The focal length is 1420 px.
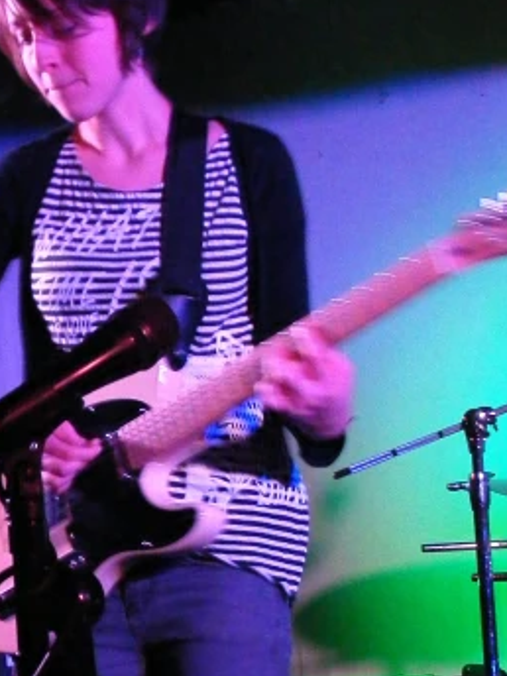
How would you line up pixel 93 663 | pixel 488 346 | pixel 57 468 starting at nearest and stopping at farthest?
pixel 93 663
pixel 57 468
pixel 488 346

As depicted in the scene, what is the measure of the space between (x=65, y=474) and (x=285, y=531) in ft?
1.06

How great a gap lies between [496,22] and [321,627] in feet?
6.33

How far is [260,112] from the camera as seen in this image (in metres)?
4.70

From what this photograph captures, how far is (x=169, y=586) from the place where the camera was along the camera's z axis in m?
1.84

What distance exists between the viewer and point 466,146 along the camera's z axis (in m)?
4.43

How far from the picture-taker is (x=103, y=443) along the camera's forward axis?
5.82 feet

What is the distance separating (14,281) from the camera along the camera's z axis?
186 inches

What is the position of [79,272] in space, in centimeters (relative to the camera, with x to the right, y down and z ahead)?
(-24, -9, 199)

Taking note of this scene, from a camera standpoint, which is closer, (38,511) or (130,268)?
(38,511)

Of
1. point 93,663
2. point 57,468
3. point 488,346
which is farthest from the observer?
point 488,346

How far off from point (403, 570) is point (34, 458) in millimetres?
3003

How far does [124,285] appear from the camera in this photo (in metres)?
1.95

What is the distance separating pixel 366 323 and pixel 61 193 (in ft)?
1.81

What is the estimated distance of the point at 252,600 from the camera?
6.06 feet

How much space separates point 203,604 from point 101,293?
0.45m

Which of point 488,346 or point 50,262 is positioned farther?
point 488,346

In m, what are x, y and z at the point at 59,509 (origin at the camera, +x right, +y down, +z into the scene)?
(-0.25, 0.22, 1.81)

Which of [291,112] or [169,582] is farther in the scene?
[291,112]

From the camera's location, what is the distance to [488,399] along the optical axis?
4.33m

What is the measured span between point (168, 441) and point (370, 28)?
3087mm

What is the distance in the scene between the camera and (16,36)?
1.99 metres

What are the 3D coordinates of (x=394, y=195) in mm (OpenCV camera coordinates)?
(436, -441, 4521)
